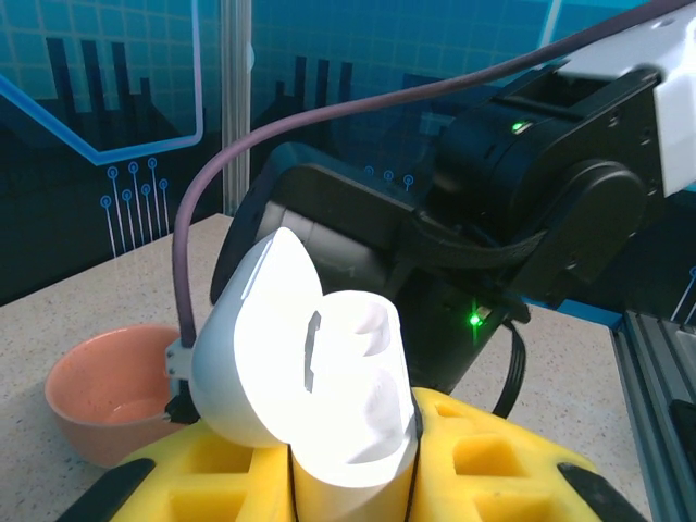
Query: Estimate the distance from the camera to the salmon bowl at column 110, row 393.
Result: Approximately 37.3 centimetres.
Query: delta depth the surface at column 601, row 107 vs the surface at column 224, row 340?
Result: Approximately 7.8 centimetres.
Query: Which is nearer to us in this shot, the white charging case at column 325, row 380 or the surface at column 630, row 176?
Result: The white charging case at column 325, row 380.
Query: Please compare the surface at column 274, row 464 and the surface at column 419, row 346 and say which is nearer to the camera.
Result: The surface at column 274, row 464.
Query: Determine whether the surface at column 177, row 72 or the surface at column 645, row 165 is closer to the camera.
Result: The surface at column 645, row 165.
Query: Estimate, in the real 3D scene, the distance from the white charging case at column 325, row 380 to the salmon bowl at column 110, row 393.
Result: Approximately 37.4 centimetres.
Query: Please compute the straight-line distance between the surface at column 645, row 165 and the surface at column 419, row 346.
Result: Approximately 10.8 centimetres.
